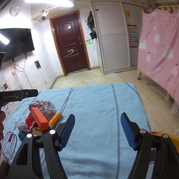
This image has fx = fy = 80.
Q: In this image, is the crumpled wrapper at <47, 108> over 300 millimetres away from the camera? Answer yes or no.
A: no
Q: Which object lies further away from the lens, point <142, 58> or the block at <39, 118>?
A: point <142, 58>
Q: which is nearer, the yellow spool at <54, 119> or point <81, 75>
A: yellow spool at <54, 119>
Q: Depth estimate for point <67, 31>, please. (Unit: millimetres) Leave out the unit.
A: 2043
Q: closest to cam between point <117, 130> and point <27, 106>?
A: point <117, 130>
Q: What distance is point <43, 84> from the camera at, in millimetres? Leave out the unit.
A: 1832
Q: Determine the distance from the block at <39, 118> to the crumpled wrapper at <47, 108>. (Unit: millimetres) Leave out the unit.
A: 55
